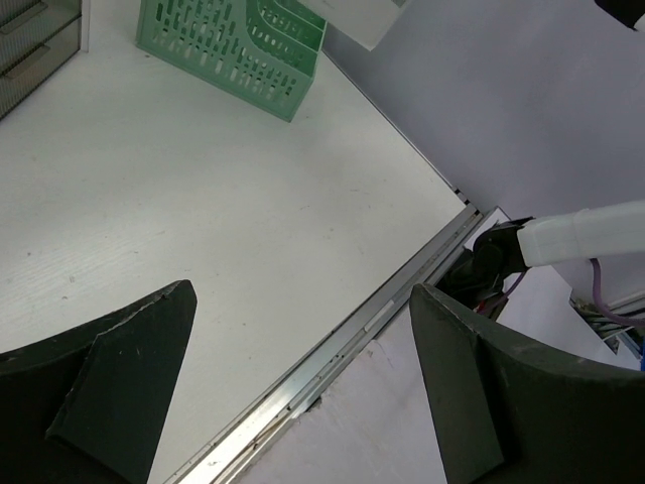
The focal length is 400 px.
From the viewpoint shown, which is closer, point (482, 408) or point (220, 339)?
point (482, 408)

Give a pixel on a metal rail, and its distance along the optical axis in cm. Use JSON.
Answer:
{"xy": [333, 343], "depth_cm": 48.4}

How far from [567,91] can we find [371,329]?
0.532 m

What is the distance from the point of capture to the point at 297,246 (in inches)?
20.89

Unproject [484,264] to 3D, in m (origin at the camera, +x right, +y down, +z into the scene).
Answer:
(0.233, 0.026, 0.542)

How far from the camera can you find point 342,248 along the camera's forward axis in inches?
22.28

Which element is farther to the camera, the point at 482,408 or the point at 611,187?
the point at 611,187

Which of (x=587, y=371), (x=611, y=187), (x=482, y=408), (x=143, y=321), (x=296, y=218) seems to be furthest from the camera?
(x=611, y=187)

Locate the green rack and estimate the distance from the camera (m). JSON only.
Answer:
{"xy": [242, 40], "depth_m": 0.559}

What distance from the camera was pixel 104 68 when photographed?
1.747 ft

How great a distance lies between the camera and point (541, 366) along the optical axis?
6.9cm

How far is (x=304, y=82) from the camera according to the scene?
23.55 inches

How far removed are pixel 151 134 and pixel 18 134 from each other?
0.142 m

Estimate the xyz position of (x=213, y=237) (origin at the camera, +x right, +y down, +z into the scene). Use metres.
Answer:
(-0.123, -0.010, 0.477)

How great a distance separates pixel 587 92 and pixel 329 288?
0.546 m

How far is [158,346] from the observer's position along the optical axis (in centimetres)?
11.8

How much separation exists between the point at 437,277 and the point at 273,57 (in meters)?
0.419

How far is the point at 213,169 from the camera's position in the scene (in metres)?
0.530

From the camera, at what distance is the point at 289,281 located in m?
0.495
